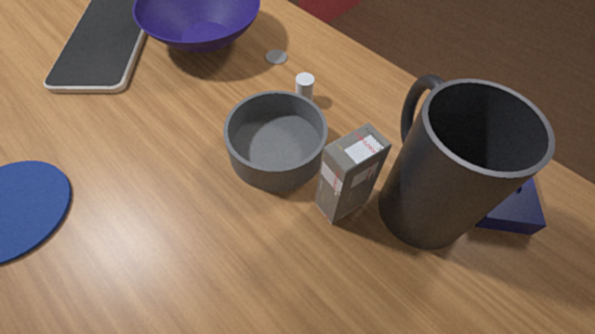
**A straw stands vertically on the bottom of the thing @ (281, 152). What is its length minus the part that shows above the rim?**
2.4 cm

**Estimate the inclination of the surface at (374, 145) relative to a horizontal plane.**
0 degrees

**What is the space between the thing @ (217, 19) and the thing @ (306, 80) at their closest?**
7.1 cm

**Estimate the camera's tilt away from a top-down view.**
33 degrees

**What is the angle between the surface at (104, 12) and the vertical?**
90 degrees

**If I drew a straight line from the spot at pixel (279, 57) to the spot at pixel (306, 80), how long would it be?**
7.1 cm

